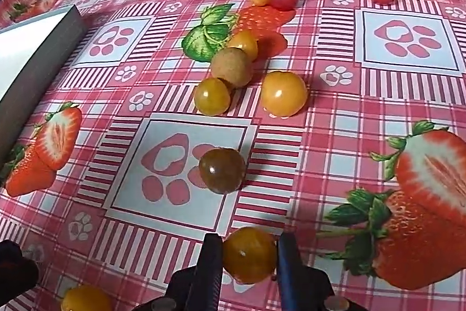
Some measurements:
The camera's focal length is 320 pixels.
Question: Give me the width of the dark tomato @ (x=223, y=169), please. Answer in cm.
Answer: Around 2.2 cm.

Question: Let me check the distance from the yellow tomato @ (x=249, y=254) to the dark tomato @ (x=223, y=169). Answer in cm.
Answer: Around 4.8 cm.

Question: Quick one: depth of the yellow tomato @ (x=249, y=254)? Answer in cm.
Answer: Around 11.1 cm.

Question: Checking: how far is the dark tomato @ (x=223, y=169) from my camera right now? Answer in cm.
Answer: Around 14.6 cm.

